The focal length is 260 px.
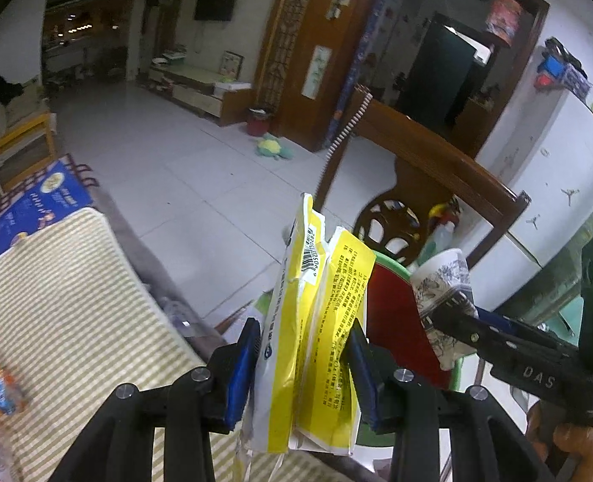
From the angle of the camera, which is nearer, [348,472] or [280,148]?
[348,472]

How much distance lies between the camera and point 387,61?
7.090 ft

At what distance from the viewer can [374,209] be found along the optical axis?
57.3 cm

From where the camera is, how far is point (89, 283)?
0.249 meters

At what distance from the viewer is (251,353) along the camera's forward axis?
0.093 metres

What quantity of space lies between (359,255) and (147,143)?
2272 millimetres

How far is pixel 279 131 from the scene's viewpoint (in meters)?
2.270

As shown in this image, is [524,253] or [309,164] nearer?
[524,253]

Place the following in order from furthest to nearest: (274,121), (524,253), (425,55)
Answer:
(425,55) > (274,121) > (524,253)

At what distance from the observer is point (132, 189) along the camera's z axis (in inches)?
55.69

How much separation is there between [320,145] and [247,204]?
1.083m

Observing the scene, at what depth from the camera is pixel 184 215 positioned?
1.368 meters

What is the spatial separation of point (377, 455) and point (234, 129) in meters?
2.486

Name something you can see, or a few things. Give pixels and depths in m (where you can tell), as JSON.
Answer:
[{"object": "yellow packet", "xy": [319, 337], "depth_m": 0.096}, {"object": "striped tablecloth", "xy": [61, 315]}]

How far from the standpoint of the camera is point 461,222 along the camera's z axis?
1.416m

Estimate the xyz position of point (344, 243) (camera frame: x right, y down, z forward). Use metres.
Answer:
(0.024, 0.001, 0.128)

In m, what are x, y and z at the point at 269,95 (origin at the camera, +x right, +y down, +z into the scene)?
(-0.252, -1.342, 2.122)

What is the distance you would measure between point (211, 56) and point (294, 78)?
125.1 centimetres
